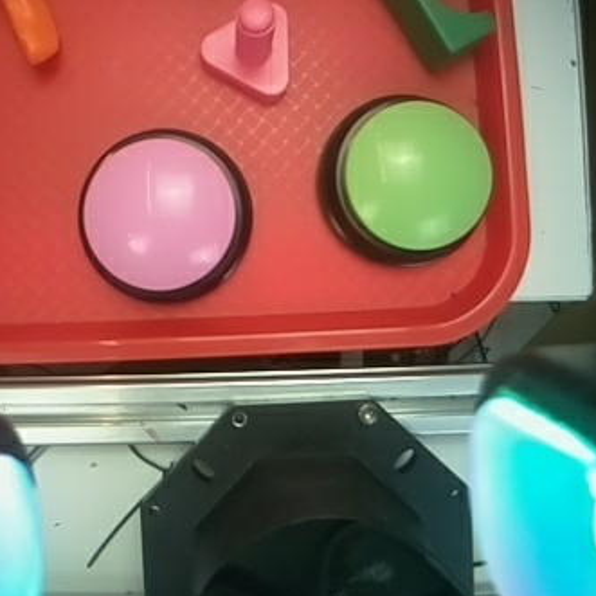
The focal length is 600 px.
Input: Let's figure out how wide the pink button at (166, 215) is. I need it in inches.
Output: Roughly 3.0 in.
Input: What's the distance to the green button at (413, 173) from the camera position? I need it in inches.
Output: Maybe 10.8 in.
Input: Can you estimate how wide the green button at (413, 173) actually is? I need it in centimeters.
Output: The green button at (413, 173): about 7.6 cm.
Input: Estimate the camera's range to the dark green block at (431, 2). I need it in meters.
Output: Close to 0.289 m.
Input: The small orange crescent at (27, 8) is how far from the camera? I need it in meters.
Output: Looks like 0.285 m.
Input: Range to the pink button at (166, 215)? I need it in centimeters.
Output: 26.3 cm.
